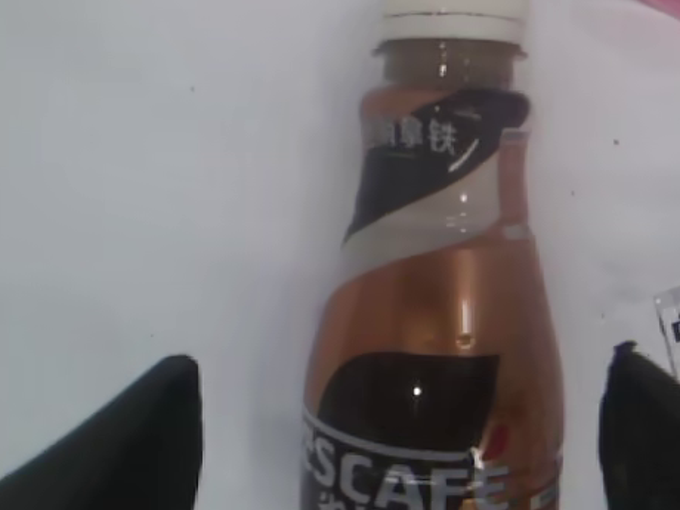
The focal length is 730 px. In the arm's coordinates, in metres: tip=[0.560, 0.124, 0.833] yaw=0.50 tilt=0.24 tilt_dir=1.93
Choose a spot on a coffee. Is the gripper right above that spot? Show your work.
Coffee: at (435, 327)
Spot straight below the gripper: (397, 368)
Gap right in the image ≈ 0.007 m
Gap up in the image ≈ 0.007 m
Image right, in the arm's axes = (cos(yaw), sin(yaw)) = (cos(0.50), sin(0.50)) = (0.878, 0.479)
Image up, in the arm's axes = (-sin(yaw), cos(yaw)) = (-0.479, 0.878)
Move = gap right · image right + gap up · image up = 0.007 · (0.878, 0.479) + 0.007 · (-0.479, 0.878) = (0.003, 0.009) m
Target = tip + move = (0.560, 0.124) + (0.003, 0.009) = (0.563, 0.133) m
Distance to move = √(0.003² + 0.009²) = 0.009 m
Lined up (within 0.02 m)? 0.009 < 0.02, so yes
